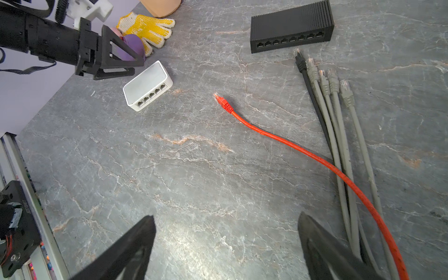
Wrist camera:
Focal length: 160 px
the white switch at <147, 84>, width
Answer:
6.9 centimetres
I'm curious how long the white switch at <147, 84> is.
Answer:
10.6 centimetres
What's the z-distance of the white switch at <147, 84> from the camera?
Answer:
33.9 centimetres
